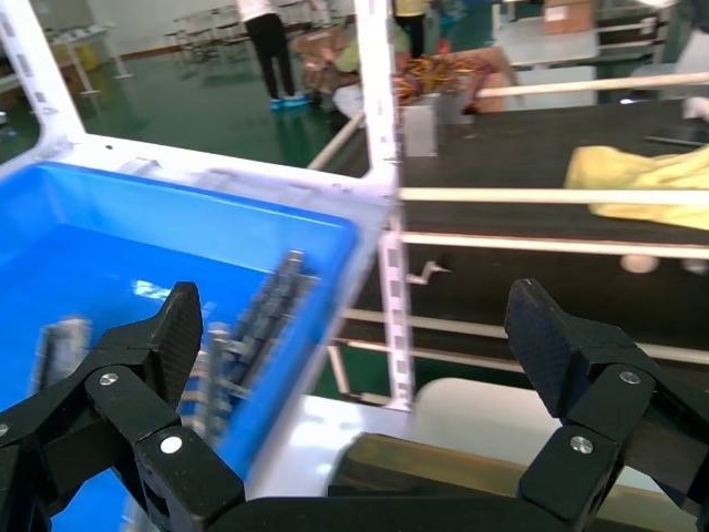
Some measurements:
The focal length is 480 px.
<question>What's the depth of point <461, 358> in this frame? A rough figure will do. Write numbers in words.</question>
<answer>one hundred twenty-six centimetres</answer>
<question>For the log: distance between point <476, 169> and point <658, 245>? A rough figure will do. Write numbers in words.</question>
<answer>forty-five centimetres</answer>
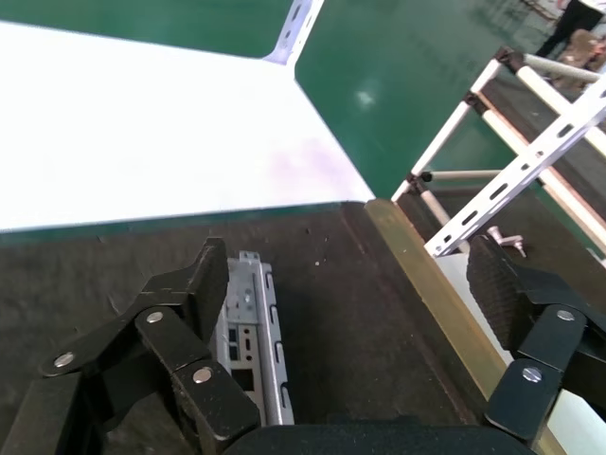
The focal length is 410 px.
<question>What's the depth of point <420, 232> in this frame? A rough figure will do. Write numbers in words.</question>
<answer>one hundred thirteen centimetres</answer>
<question>For the log: distance between point <420, 232> and point <98, 69>? A rough figure will do. Write numbers in words.</question>
<answer>eighty-five centimetres</answer>
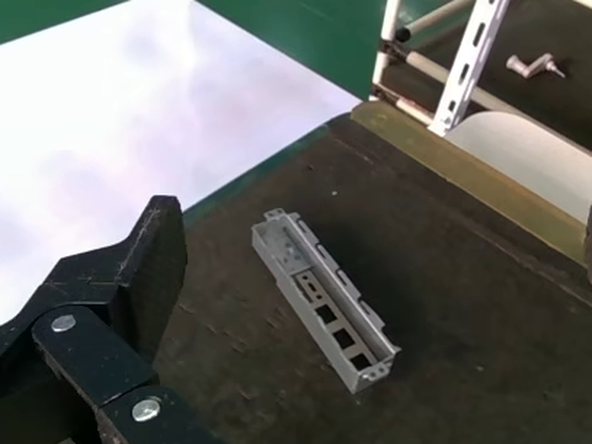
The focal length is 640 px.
<question>What's the depth of point <566, 312> in this frame? A rough figure will do. Write numbers in words.</question>
<answer>forty-two centimetres</answer>
<question>For the log: distance between point <549, 313> and point <547, 25>? A rough figure will do. Write numbers in words.</question>
<answer>one hundred twenty-six centimetres</answer>
